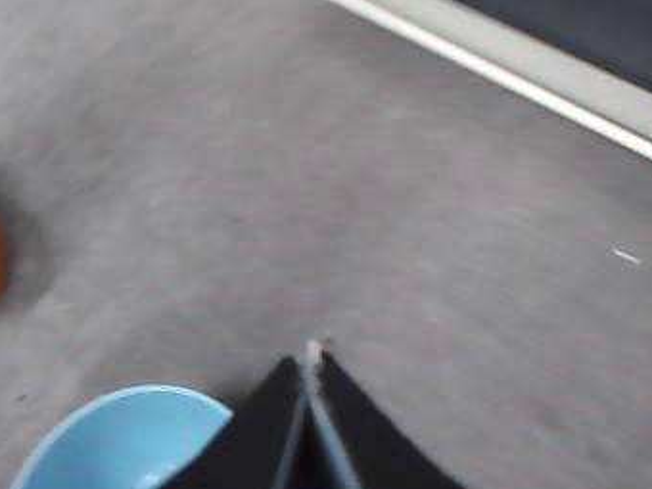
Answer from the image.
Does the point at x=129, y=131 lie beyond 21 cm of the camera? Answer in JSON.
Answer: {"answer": true}
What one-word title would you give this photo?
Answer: Gripper
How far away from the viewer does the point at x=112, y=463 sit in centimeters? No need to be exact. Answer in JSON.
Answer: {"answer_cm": 40}
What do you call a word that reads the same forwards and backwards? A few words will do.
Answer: It's a palindrome
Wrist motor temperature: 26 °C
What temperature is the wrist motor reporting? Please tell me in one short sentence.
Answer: The wrist motor is at 26 °C.
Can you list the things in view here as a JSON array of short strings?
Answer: ["light blue bowl-like object", "black gripper", "grey surface", "orange object at the left edge", "pale strip in the top right corner"]
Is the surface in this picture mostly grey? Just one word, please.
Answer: Yes
